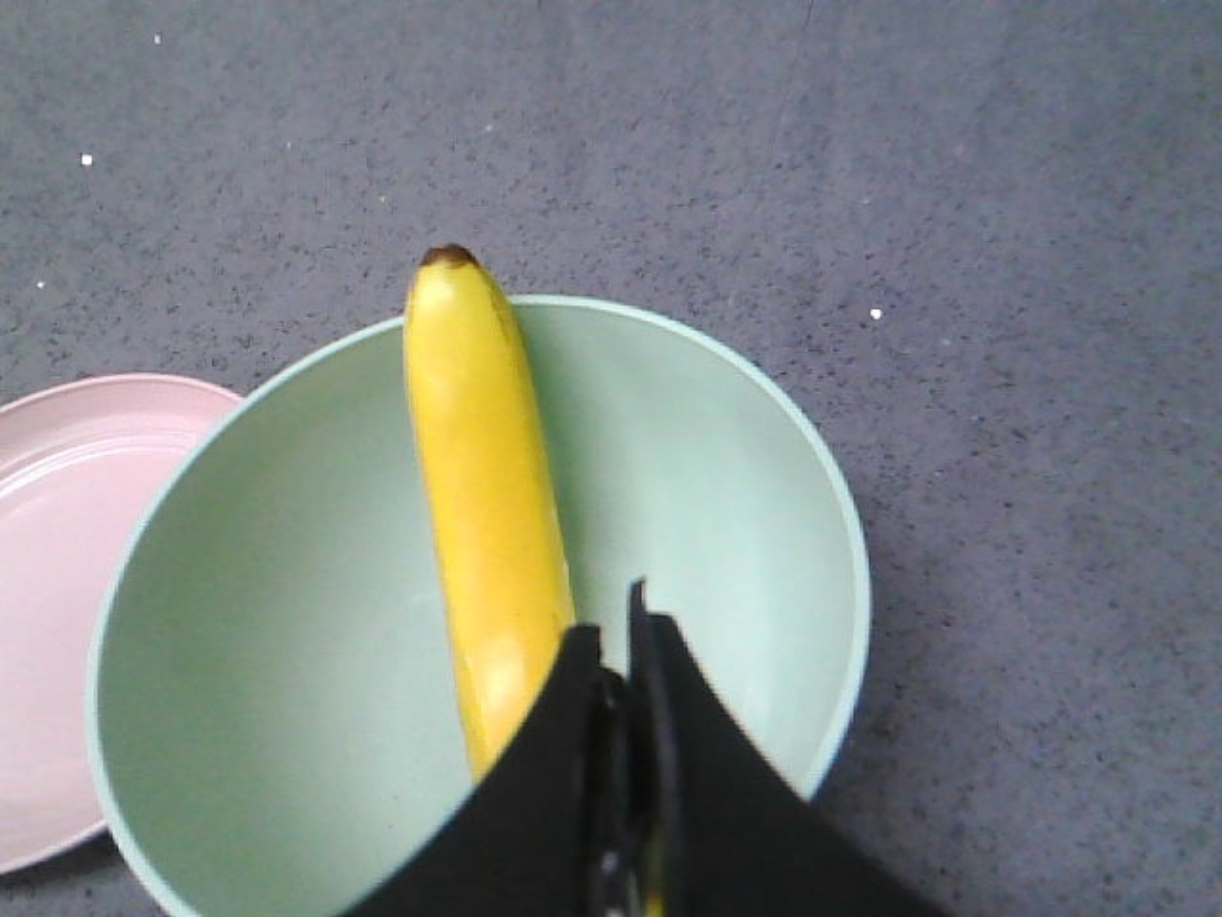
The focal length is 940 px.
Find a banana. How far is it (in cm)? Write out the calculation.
Pixel: (478, 421)
Edge pixels: (432, 516), (552, 496)
Apparent size = √((552 - 432)² + (516 - 496)²) = 122 px
Real size ≈ 3.6 cm
Distance = focal length · real size / apparent size = 940 · 3.6 / 122 = 27.7 cm
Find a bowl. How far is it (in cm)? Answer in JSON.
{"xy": [277, 755], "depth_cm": 27.8}
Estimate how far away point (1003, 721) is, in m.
0.304
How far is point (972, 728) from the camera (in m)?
0.304
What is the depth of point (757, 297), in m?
0.429
